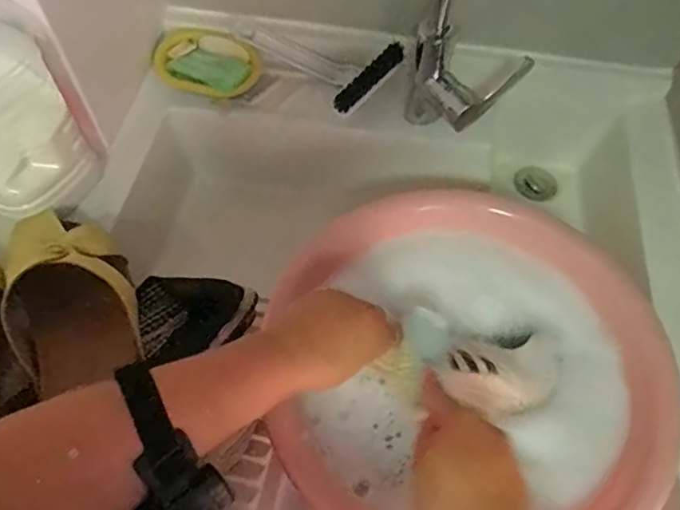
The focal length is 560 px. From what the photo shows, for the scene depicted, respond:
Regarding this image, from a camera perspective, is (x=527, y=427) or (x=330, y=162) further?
(x=330, y=162)

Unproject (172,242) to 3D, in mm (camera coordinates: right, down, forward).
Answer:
(-218, -17, 742)

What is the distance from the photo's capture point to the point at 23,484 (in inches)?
12.18

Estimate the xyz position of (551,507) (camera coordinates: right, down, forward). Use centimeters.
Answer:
(17.8, 21.1, 47.2)

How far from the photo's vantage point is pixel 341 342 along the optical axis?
458mm

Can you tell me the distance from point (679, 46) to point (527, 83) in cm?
17.6

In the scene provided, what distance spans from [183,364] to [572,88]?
0.605 metres

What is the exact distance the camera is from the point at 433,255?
583 millimetres

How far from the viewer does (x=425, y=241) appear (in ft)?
1.906

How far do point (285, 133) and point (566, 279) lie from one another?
0.387 metres

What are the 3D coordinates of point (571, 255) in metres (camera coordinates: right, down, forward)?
(0.229, 0.000, 0.553)

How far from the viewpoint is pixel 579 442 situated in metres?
0.503

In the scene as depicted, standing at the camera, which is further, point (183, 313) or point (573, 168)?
point (573, 168)

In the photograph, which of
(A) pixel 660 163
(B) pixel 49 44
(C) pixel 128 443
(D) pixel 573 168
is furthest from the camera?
(D) pixel 573 168

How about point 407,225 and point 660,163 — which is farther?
point 660,163

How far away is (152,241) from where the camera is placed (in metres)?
0.729

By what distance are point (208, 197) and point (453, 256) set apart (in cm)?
33.9

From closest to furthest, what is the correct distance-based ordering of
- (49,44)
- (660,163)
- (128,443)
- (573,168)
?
1. (128,443)
2. (49,44)
3. (660,163)
4. (573,168)

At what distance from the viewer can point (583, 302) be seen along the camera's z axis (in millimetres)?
545

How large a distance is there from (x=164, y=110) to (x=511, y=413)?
508 millimetres

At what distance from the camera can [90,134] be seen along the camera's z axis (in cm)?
57.4

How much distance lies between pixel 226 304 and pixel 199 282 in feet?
0.157

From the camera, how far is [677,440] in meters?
0.474
